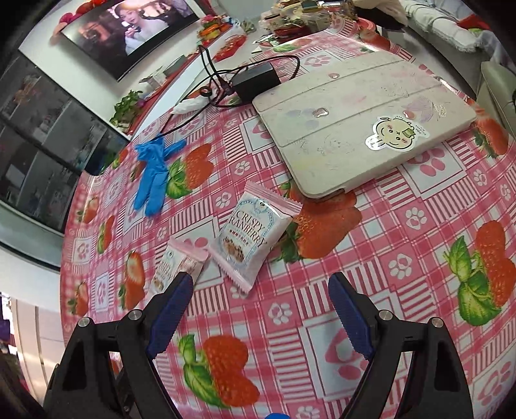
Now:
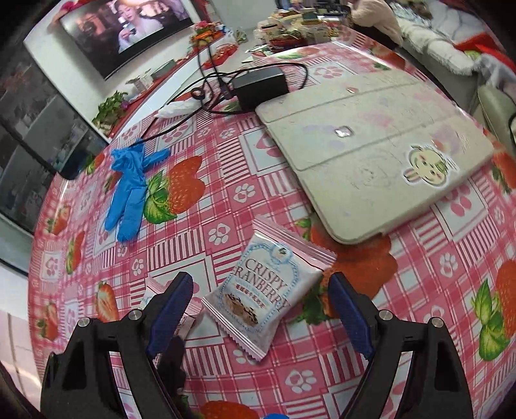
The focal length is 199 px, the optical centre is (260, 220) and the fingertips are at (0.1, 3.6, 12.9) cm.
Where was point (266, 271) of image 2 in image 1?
[251, 219]
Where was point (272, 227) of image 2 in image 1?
[259, 189]
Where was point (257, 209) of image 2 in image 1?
[251, 178]
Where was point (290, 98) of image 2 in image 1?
[280, 89]
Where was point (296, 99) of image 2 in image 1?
[284, 89]
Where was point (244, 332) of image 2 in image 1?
[237, 269]
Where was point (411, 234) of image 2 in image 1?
[376, 191]
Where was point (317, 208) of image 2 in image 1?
[292, 173]
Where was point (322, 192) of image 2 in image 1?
[297, 161]
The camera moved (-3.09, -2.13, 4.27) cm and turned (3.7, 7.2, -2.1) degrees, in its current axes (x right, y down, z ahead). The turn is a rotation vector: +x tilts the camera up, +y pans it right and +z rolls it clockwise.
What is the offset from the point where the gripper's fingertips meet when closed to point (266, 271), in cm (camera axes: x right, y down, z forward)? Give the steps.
In image 1: (251, 219)
Lens distortion: small
Corrected for the turn = (251, 219) rotated by (-3.7, -7.2, 2.1) degrees = (225, 231)
Parallax in x = 225 - 266 = -41 px
Pixels from centre = 225 - 260 = -35 px
Depth = (focal length * move right - pixels from centre * move ahead) / parallax = (199 * (-3.09) - (-35) * 4.27) / (-41) = (-614.91 - (-149.45)) / (-41) = -465.46 / (-41) = 11.4 cm
Right of the camera = (x - centre x) * depth / focal length = (266 - 260) * 11.4 / 199 = 0.3 cm
Down from the camera = (y - centre y) * depth / focal length = (271 - 220) * 11.4 / 199 = 2.9 cm
Offset = (right, down, depth) - fingertips = (0.3, 2.9, 11.4) - (0.1, 3.6, 12.9) = (0.2, -0.7, -1.5) cm
Between the fingers? maybe
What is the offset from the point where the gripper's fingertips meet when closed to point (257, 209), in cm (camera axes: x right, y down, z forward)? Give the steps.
In image 1: (251, 178)
Lens distortion: small
Corrected for the turn = (251, 178) rotated by (-3.7, -7.2, 2.1) degrees = (227, 190)
Parallax in x = 227 - 257 = -30 px
Pixels from centre = 227 - 260 = -33 px
Depth = (focal length * move right - pixels from centre * move ahead) / parallax = (199 * (-3.09) - (-33) * 4.27) / (-30) = (-614.91 - (-140.91)) / (-30) = -474 / (-30) = 15.8 cm
Right of the camera = (x - centre x) * depth / focal length = (257 - 260) * 15.8 / 199 = -0.2 cm
Down from the camera = (y - centre y) * depth / focal length = (209 - 220) * 15.8 / 199 = -0.9 cm
Offset = (right, down, depth) - fingertips = (-0.2, -0.9, 15.8) - (0.1, 3.6, 12.9) = (-0.3, -4.5, 2.9) cm
Between the fingers? no
